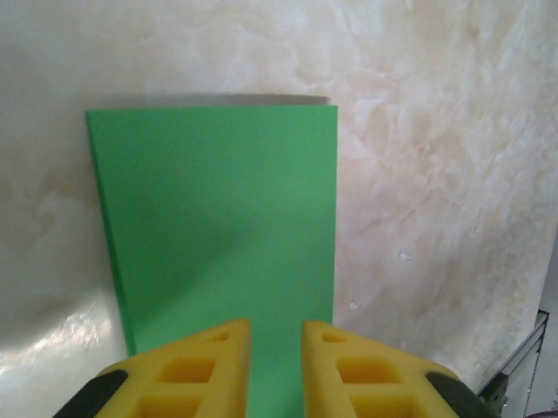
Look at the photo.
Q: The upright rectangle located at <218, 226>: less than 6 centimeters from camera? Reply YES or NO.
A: NO
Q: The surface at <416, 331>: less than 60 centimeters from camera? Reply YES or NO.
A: YES
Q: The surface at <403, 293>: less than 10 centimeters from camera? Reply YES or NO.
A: NO
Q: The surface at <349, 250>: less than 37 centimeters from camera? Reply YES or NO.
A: YES
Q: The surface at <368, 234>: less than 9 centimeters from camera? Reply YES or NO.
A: NO
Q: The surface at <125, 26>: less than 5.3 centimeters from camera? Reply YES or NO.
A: NO
